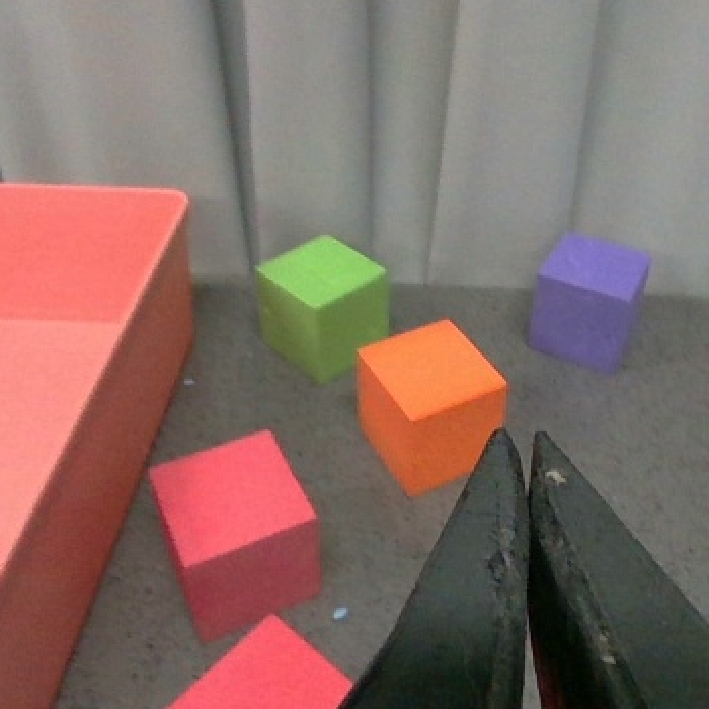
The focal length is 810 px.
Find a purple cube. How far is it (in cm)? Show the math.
Position in the image: (590, 282)
Endpoints: (569, 360), (603, 241)
Apparent size = √((603 - 569)² + (360 - 241)²) = 124 px
True size ≈ 8.3 cm
Distance = focal length × true size / apparent size = 810 × 8.3 / 124 = 54.2 cm
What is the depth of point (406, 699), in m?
0.06
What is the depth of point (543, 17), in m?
0.48
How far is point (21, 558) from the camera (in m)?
0.29
